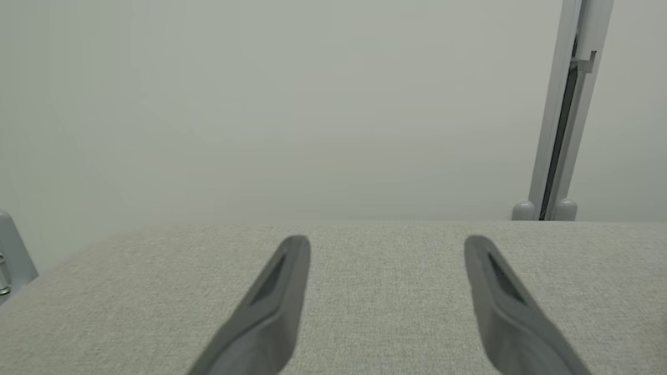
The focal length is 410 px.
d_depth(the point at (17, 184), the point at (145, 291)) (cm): 55.0
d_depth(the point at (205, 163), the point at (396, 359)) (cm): 57.1
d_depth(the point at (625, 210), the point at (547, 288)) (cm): 43.4
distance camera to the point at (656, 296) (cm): 26.6
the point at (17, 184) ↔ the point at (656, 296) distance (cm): 107.1
